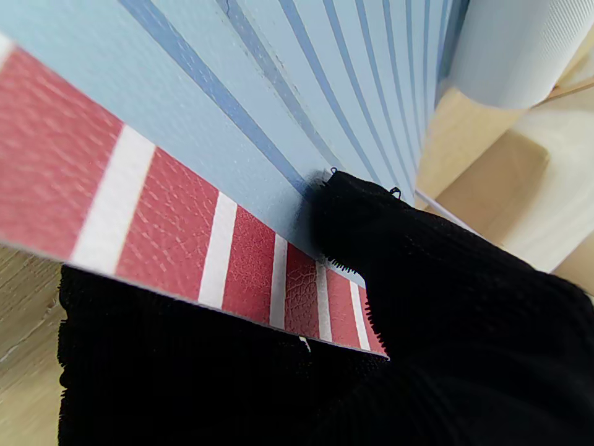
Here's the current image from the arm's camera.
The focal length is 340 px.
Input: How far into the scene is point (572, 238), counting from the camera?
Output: roughly 17 inches
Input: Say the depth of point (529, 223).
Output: roughly 18 inches
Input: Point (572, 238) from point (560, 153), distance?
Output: roughly 5 inches
